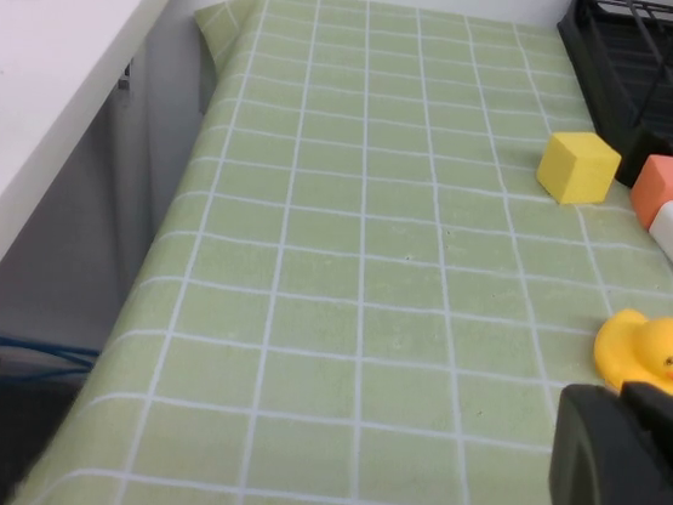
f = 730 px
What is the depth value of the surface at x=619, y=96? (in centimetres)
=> approx. 56.9 cm
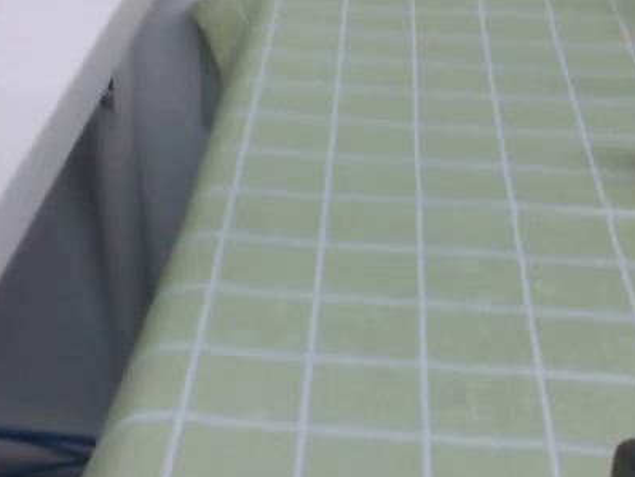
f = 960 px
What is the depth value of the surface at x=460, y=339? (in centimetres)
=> approx. 41.5 cm
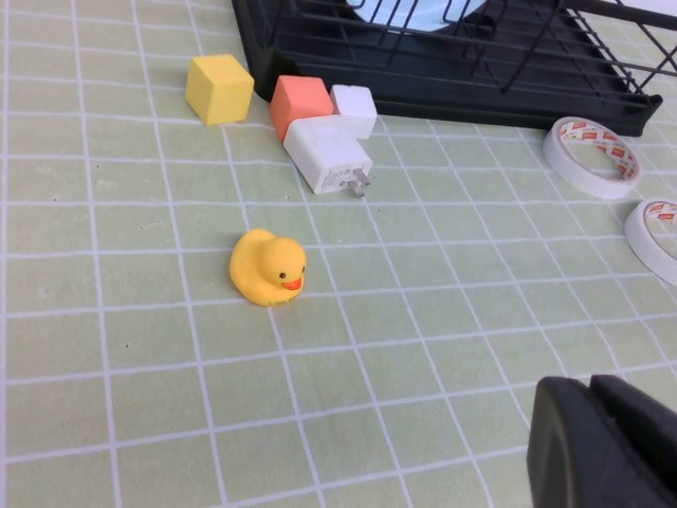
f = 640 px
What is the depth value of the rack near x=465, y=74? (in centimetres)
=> approx. 59.9 cm
